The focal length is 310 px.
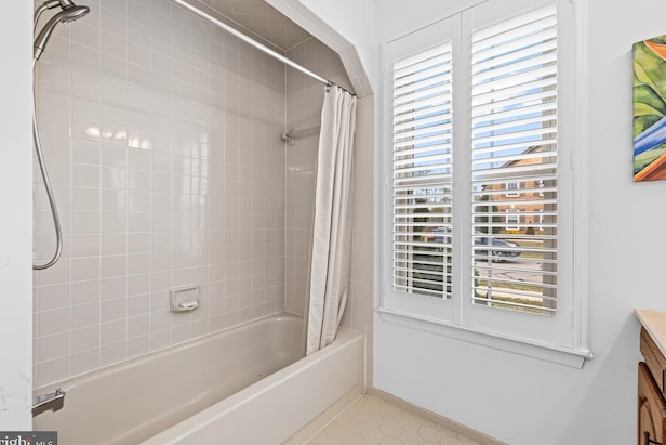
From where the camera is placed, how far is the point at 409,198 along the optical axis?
180cm

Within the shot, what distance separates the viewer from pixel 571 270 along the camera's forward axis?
4.35 ft

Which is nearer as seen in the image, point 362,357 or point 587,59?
point 587,59

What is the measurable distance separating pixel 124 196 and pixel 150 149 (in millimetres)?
291

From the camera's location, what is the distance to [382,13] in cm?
190

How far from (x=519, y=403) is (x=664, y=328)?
710 millimetres

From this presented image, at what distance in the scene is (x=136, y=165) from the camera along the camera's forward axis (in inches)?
64.1

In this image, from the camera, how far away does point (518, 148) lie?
145cm

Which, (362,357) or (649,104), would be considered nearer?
(649,104)

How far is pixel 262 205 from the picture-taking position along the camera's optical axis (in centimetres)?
229

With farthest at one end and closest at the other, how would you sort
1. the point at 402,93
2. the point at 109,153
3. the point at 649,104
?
the point at 402,93
the point at 109,153
the point at 649,104

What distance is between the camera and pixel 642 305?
1.22m

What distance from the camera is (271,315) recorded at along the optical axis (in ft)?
7.80

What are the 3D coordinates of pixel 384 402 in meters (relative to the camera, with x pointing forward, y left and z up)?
(1.91, -0.32, -1.11)

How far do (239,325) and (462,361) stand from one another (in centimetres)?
144

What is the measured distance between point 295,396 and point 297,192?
4.61 ft

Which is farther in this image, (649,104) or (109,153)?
(109,153)

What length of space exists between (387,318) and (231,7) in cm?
217

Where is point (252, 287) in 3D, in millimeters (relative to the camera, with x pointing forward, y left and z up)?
(2232, 589, -473)

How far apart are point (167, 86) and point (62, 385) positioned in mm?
1590

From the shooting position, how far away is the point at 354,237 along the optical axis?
205 cm

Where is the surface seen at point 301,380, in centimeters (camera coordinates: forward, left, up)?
(155, 16, -80)

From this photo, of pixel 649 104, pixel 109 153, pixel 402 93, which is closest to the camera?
pixel 649 104
